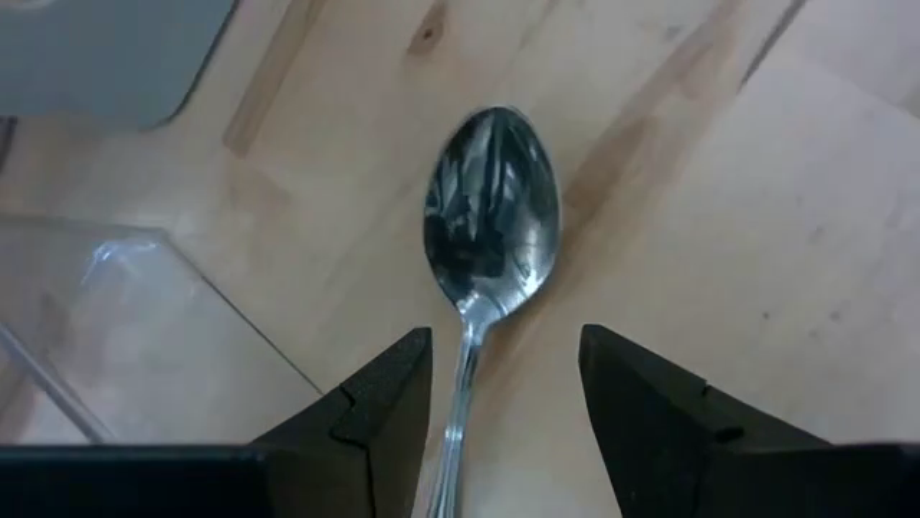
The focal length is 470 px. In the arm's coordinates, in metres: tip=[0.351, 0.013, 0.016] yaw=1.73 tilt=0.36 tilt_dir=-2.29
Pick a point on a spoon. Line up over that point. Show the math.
Spoon: pixel (489, 216)
Going straight down, the gripper lands at: (522, 320)
Offset right in the picture ≈ -0.005 m
Offset up in the picture ≈ 0.030 m
Picture right, in the arm's axes = (cos(yaw), sin(yaw)) = (cos(1.73), sin(1.73)) = (-0.159, 0.987)
Picture up, in the arm's axes = (-sin(yaw), cos(yaw)) = (-0.987, -0.159)
Move = offset right × picture right + offset up × picture up = -0.005 × (-0.159, 0.987) + 0.030 × (-0.987, -0.159) = (-0.029, -0.010) m
Goal = tip + move = (0.351, 0.013) + (-0.029, -0.010) = (0.322, 0.003) m
Distance to move = √((-0.029)² + (-0.010)²) = 0.031 m
Lined up before the move (within 0.02 m)? 0.031 ≥ 0.02, so no
